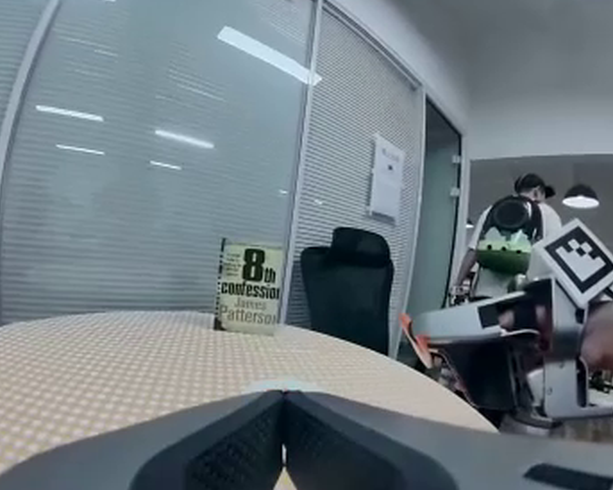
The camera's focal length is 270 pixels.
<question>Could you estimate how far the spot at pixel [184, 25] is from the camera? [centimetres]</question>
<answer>80.5 centimetres</answer>
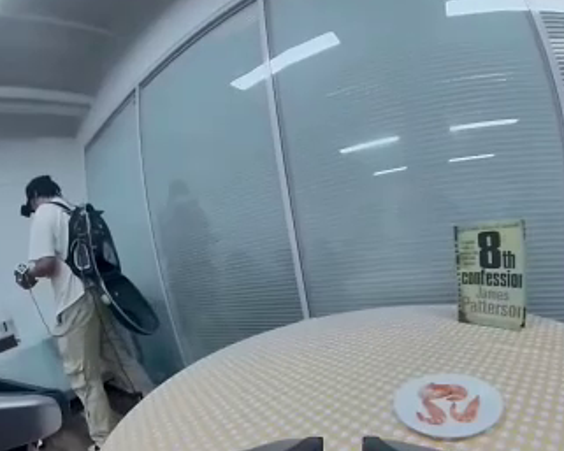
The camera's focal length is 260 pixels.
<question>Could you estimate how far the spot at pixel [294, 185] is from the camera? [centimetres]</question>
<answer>117.1 centimetres</answer>
